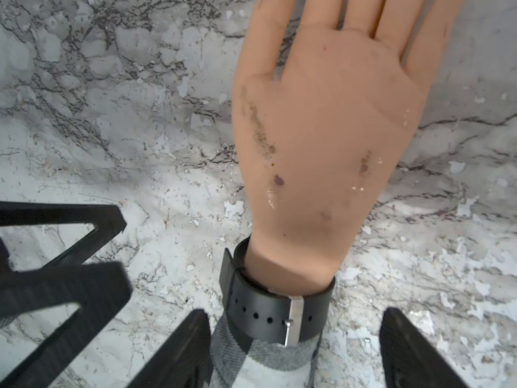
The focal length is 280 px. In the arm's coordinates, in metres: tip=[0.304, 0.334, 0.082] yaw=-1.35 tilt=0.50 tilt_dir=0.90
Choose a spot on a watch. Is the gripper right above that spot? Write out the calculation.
Watch: pixel (281, 319)
Going straight down, the gripper lands at: (313, 279)
Offset right in the image ≈ -0.012 m
Offset up in the image ≈ -0.015 m
Image right, in the arm's axes = (cos(yaw), sin(yaw)) = (cos(-1.35), sin(-1.35)) = (0.219, -0.976)
Image up, in the arm's axes = (-sin(yaw), cos(yaw)) = (0.976, 0.219)
Move = offset right · image right + offset up · image up = -0.012 · (0.219, -0.976) + (-0.015) · (0.976, 0.219) = (-0.017, 0.008) m
Goal = tip + move = (0.304, 0.334) + (-0.017, 0.008) = (0.287, 0.342) m
Length of the move = √((-0.017)² + 0.008²) = 0.019 m
Lined up (within 0.02 m)? 0.019 < 0.02, so yes
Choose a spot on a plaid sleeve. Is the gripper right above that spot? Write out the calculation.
Plaid sleeve: pixel (261, 374)
Going straight down, the gripper lands at: (313, 279)
Offset right in the image ≈ -0.022 m
Offset up in the image ≈ -0.041 m
Image right, in the arm's axes = (cos(yaw), sin(yaw)) = (cos(-1.35), sin(-1.35)) = (0.219, -0.976)
Image up, in the arm's axes = (-sin(yaw), cos(yaw)) = (0.976, 0.219)
Move = offset right · image right + offset up · image up = -0.022 · (0.219, -0.976) + (-0.041) · (0.976, 0.219) = (-0.045, 0.012) m
Goal = tip + move = (0.304, 0.334) + (-0.045, 0.012) = (0.259, 0.346) m
Length of the move = √((-0.045)² + 0.012²) = 0.047 m
Lined up (within 0.02 m)? 0.047 ≥ 0.02, so no
